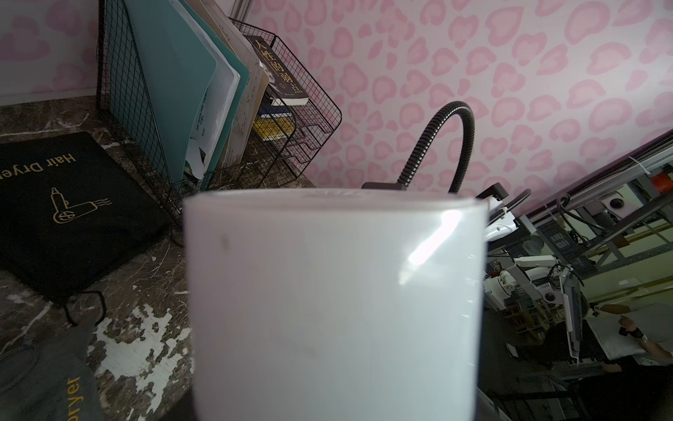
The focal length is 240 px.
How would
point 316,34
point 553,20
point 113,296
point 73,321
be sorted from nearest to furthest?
point 73,321 < point 113,296 < point 553,20 < point 316,34

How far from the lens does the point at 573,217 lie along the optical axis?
24.69 inches

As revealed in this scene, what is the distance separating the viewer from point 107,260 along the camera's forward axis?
0.37 m

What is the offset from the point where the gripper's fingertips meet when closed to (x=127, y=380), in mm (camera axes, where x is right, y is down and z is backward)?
(-279, 171, -231)

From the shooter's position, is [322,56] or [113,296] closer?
[113,296]

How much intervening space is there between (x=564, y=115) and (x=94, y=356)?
3.346 feet

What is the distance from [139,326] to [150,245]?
0.425ft

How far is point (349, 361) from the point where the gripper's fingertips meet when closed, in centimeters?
5.0

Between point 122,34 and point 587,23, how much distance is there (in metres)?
0.89

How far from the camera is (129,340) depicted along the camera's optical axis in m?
0.35

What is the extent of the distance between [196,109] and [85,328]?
0.30m

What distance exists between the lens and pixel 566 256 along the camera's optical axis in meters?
0.67

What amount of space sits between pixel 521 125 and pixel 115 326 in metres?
0.94

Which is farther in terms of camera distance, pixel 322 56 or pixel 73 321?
pixel 322 56

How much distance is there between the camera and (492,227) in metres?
0.36

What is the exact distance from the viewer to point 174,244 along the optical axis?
455 mm

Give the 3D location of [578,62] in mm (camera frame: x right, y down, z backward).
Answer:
(564, -311, -531)

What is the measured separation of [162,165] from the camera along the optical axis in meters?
0.46

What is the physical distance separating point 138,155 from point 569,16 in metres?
0.96

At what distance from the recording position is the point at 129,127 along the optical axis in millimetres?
475

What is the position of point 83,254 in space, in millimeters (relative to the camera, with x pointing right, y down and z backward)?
(-372, 63, -358)

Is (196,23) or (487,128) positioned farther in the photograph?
(487,128)

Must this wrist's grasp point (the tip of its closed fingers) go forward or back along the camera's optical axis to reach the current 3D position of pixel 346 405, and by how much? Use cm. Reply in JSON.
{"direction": "back", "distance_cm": 4.6}

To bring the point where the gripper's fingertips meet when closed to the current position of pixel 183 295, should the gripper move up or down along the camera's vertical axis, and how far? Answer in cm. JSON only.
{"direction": "down", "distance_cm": 9.3}

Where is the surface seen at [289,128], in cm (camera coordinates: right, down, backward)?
(-11.4, -22.1, -68.4)

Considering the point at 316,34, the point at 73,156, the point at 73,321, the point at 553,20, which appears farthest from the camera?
the point at 316,34

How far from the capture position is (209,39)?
12.93 inches
